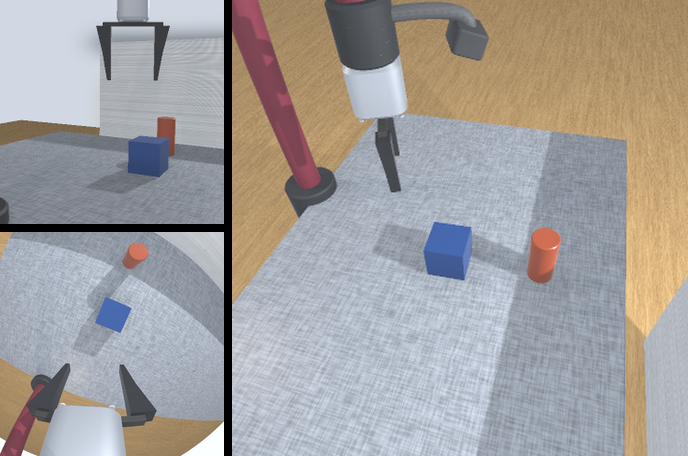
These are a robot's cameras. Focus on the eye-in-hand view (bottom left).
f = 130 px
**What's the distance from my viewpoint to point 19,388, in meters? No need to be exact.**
1.29

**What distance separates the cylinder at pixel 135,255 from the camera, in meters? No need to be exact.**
0.19

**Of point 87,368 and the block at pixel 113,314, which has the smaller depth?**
block at pixel 113,314

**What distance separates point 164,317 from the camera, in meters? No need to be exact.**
0.31

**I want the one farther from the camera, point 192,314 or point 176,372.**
point 176,372

